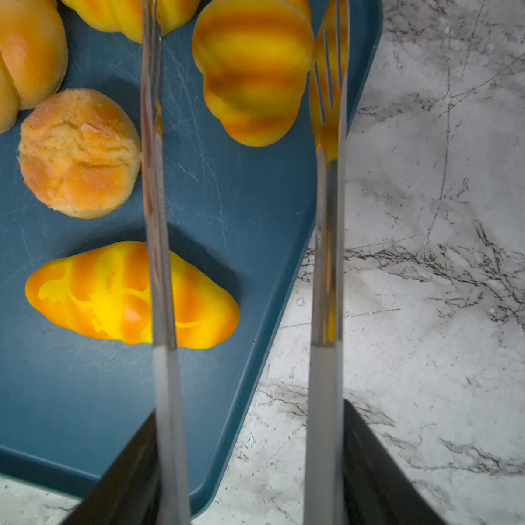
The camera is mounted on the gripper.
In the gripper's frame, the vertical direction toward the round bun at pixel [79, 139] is up.
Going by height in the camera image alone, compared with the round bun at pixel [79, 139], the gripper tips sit lower.
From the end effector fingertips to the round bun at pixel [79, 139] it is 15.4 centimetres.
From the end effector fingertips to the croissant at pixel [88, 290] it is 12.0 centimetres.
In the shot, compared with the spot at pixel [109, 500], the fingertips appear higher.
